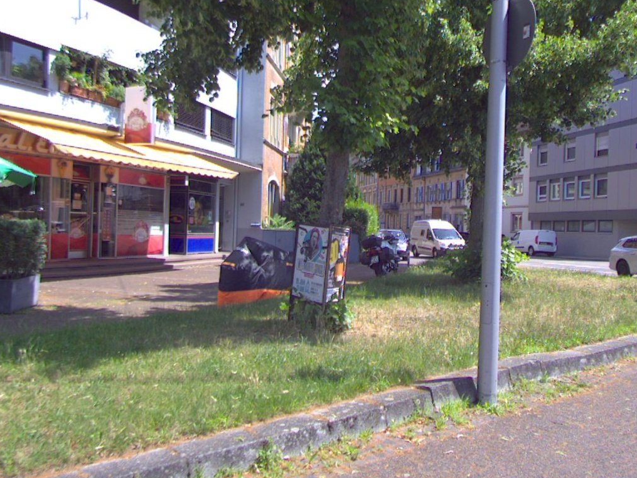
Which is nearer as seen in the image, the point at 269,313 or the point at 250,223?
the point at 269,313

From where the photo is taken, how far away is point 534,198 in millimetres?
49932

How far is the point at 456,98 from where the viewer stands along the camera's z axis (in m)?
11.8

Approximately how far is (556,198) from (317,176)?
27986mm

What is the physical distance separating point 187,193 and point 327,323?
15.3 metres

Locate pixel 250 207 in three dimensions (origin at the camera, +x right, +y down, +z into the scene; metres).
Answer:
(-2.74, -1.21, 25.00)

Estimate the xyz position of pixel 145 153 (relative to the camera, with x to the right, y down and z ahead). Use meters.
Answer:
(-4.44, -2.11, 15.96)

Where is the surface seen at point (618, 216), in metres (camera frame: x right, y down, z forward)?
(19.70, -1.43, 40.86)

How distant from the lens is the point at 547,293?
35.1 ft

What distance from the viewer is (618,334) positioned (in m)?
7.13

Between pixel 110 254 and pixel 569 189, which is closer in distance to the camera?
pixel 110 254

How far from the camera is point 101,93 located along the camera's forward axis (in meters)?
17.1

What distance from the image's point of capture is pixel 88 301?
420 inches

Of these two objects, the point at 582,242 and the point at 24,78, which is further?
the point at 582,242

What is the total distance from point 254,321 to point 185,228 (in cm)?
1682

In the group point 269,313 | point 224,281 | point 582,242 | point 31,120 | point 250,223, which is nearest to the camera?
point 269,313

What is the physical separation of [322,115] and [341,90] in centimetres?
41

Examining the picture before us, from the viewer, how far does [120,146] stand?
628 inches

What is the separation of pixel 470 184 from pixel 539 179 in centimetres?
3897

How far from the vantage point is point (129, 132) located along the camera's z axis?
15.9 meters

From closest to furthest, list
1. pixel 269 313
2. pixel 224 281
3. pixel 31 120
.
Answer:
1. pixel 269 313
2. pixel 224 281
3. pixel 31 120

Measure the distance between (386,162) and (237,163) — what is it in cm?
1141

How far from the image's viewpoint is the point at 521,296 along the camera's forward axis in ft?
33.4
